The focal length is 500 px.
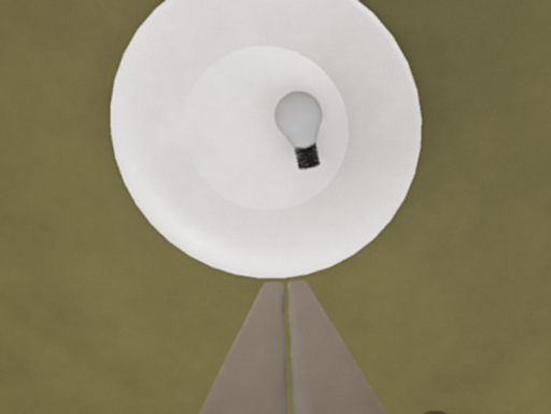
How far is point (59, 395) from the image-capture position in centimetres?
34.8

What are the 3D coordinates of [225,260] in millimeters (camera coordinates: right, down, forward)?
(-27, 29, 276)

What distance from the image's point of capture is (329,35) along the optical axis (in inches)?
9.21

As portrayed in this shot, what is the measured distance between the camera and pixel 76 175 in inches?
11.33

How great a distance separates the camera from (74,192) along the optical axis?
292 mm

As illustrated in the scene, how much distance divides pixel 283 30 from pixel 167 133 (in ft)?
0.26

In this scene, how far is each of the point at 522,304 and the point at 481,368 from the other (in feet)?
0.16

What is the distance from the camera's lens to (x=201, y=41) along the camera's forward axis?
244 mm

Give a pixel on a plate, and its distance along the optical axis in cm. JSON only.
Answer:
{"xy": [231, 143], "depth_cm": 26.6}

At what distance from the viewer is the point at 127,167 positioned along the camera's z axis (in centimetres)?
26.3

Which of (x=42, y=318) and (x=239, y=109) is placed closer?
(x=239, y=109)

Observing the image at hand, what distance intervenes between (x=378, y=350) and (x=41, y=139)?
0.758 feet

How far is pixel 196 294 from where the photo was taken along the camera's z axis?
30.6 centimetres

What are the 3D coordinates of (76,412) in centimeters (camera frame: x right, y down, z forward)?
(-13.9, 14.3, 35.2)

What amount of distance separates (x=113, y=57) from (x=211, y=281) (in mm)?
136

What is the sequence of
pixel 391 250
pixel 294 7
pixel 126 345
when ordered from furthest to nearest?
pixel 126 345 > pixel 391 250 > pixel 294 7

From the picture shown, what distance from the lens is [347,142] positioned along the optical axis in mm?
258

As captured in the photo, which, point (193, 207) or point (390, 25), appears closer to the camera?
point (390, 25)

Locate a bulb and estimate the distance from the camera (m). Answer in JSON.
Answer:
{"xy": [300, 126], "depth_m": 0.236}
